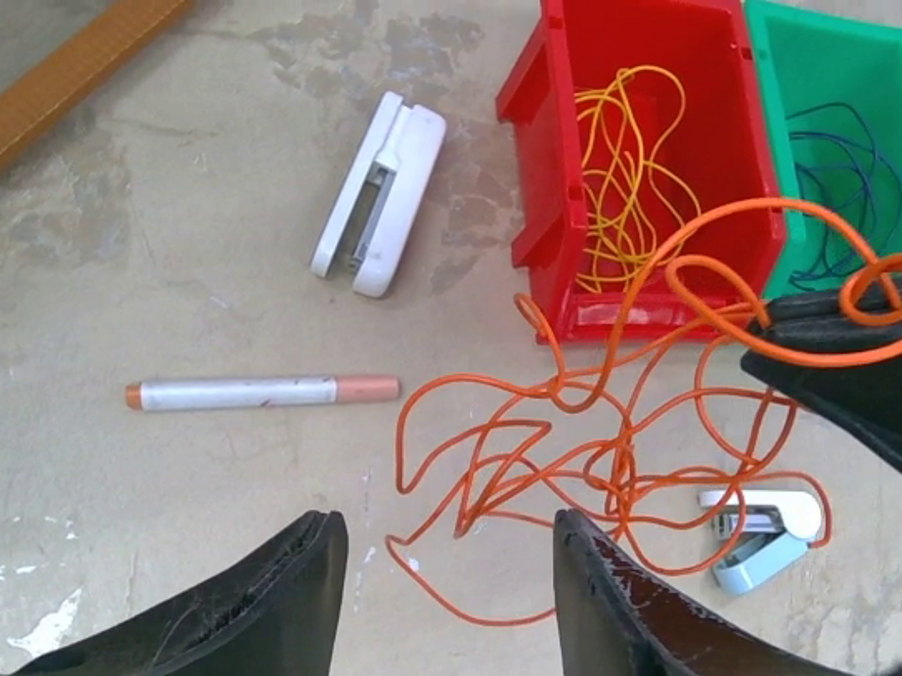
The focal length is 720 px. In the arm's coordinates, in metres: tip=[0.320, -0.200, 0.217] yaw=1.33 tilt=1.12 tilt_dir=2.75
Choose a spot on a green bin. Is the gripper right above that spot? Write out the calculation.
Green bin: pixel (839, 57)
Spot straight below the gripper: (331, 567)
Offset right in the picture ≈ 0.270 m
Offset up in the picture ≈ 0.296 m
Picture right, in the arm's axes = (cos(yaw), sin(yaw)) = (cos(1.33), sin(1.33)) = (0.238, 0.971)
Picture up, in the arm's axes = (-sin(yaw), cos(yaw)) = (-0.971, 0.238)
Move = offset right × picture right + offset up × picture up = 0.270 × (0.238, 0.971) + 0.296 × (-0.971, 0.238) = (-0.223, 0.333) m
New position = tip + move = (0.320, -0.200) + (-0.223, 0.333) = (0.097, 0.133) m
Length of the move = √((-0.223)² + 0.333²) = 0.401 m
Lined up (within 0.02 m)? 0.401 ≥ 0.02, so no
